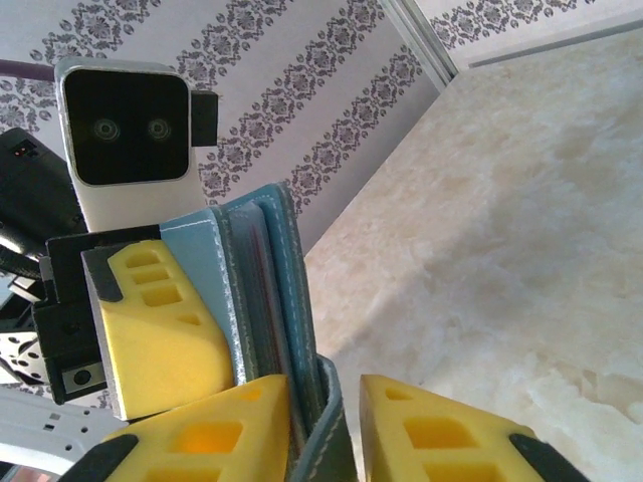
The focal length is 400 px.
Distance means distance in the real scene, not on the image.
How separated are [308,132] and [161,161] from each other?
2.014 feet

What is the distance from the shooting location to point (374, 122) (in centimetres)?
79.5

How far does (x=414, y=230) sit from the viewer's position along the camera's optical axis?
1.787 ft

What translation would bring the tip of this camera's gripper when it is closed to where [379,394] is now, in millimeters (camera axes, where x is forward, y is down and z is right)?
(-15, -6, 11)

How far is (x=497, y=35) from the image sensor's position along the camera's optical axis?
0.667 m

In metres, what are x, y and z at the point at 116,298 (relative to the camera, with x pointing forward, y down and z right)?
(0.108, 0.015, -0.057)

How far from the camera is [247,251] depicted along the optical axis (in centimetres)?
9.4

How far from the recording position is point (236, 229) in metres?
0.092

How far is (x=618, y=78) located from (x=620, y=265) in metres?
0.270

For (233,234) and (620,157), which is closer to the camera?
(233,234)

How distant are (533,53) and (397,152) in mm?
264

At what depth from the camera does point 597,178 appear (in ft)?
1.274

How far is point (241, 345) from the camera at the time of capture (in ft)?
0.307

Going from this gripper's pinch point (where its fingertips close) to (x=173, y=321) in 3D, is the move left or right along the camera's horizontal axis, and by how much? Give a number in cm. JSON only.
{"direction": "left", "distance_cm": 3.9}

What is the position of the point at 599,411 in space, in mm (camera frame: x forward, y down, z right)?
(268, 114, 190)

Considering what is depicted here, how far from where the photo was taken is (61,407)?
37.7cm

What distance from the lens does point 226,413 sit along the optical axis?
7.1 centimetres

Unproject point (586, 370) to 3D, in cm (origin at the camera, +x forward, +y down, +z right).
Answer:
(28.9, 9.2, 19.6)

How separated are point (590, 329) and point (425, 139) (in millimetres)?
461

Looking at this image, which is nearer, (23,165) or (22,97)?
(23,165)

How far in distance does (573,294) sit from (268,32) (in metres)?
0.618

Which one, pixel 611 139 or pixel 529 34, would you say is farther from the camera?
pixel 529 34

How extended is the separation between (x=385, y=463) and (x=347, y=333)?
1.477 ft

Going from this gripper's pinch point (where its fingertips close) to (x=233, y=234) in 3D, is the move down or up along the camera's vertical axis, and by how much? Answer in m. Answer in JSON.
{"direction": "up", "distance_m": 0.038}

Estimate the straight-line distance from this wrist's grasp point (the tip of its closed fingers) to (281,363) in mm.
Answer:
13

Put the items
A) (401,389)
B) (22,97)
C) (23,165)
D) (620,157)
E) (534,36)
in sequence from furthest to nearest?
(534,36) → (22,97) → (620,157) → (23,165) → (401,389)

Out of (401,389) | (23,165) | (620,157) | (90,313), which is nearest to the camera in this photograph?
(401,389)
